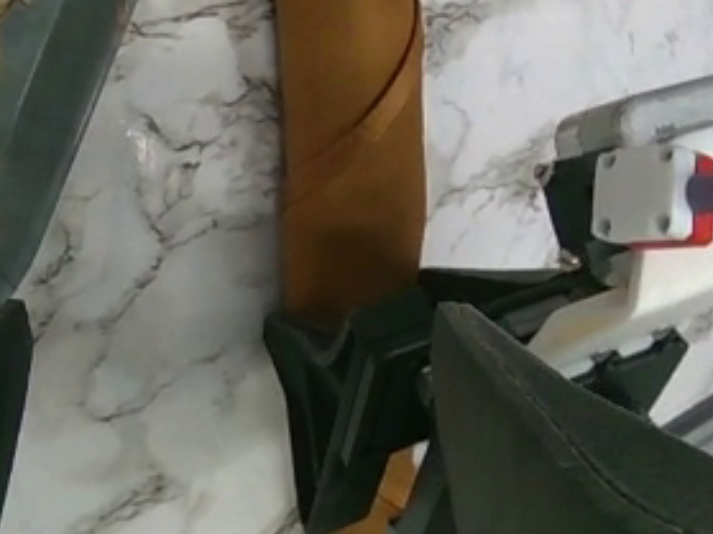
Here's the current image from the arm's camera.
Query: The surface at (440, 131) closer than the surface at (530, 312)? Reply YES or NO.
Result: NO
Query: Are the camera and the surface at (72, 241) less than 60 cm apart? Reply YES or NO.
Result: YES
Query: Estimate the real-world distance between the surface at (530, 312) and the surface at (8, 453). Use a full sentence.
Result: The vector from the surface at (530, 312) to the surface at (8, 453) has a length of 14.7 cm.
Query: What's the depth to the surface at (8, 453)? Use a full sentence.
Result: The range from the camera to the surface at (8, 453) is 14.0 cm.
Query: How far into the scene is the surface at (405, 8), counting from the camera? Use a full sentence.
Result: The range from the camera to the surface at (405, 8) is 31.2 cm.
